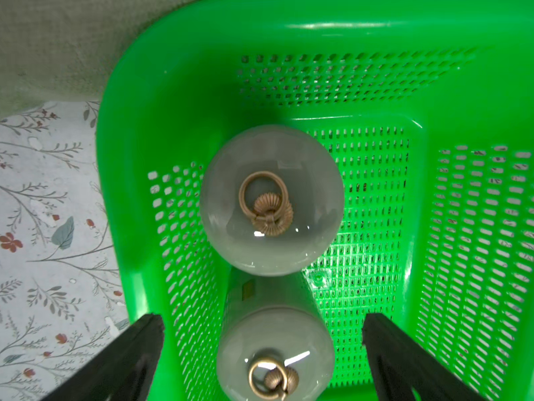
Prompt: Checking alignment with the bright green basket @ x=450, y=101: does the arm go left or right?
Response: right

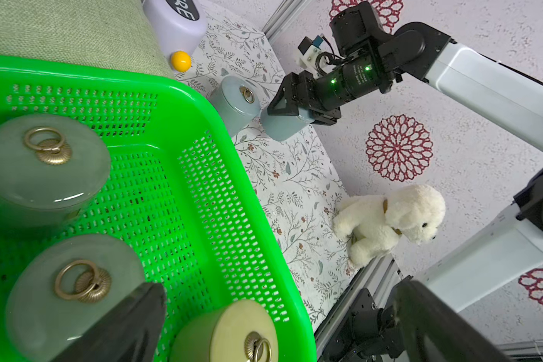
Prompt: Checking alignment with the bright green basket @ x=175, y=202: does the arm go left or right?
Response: left

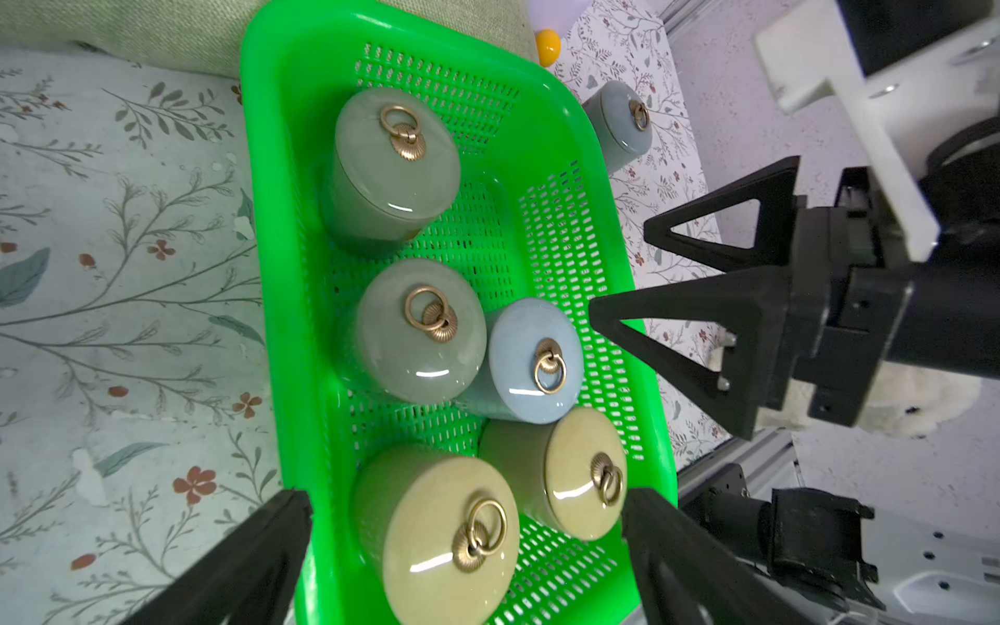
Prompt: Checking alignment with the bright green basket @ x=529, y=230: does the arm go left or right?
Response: right

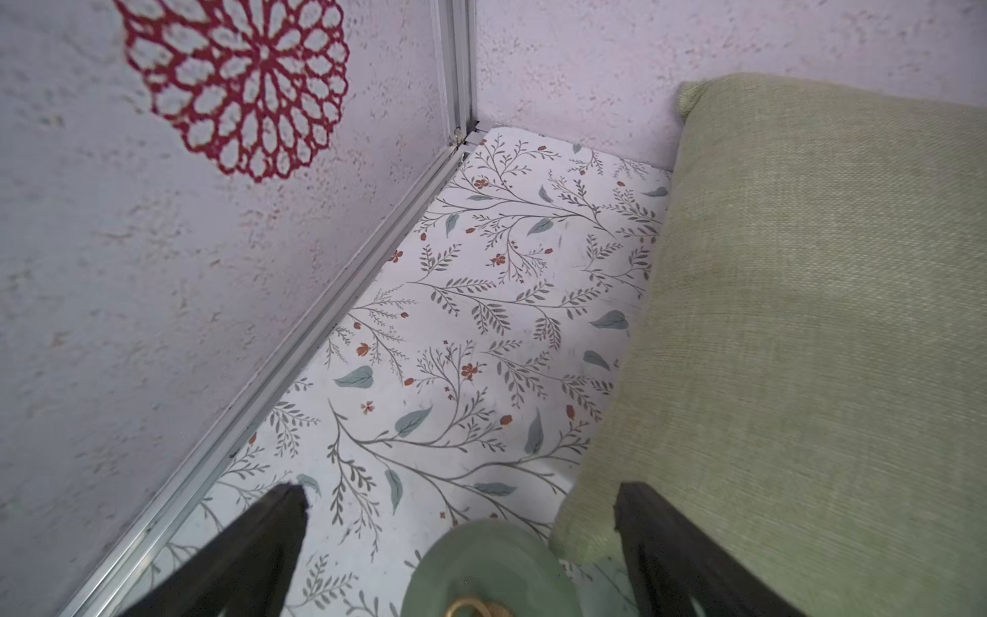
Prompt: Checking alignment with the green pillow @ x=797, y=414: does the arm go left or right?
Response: right

